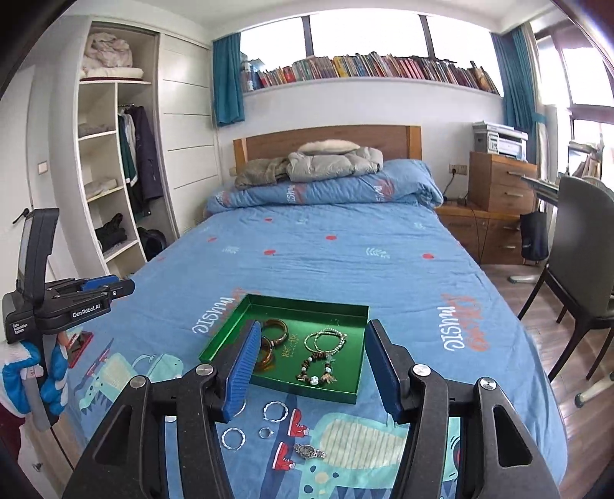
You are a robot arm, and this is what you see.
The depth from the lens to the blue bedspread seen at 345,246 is 86.7 centimeters.
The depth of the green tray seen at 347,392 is 35.0 centimeters.
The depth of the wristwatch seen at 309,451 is 26.0 centimeters.
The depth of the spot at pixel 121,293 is 19.7 centimeters.
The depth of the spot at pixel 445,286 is 58.5 centimeters.
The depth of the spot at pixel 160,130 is 122.6 centimeters.
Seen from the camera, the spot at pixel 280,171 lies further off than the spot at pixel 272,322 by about 95.2 centimeters.
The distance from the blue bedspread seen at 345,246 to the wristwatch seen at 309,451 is 70.2 centimeters.
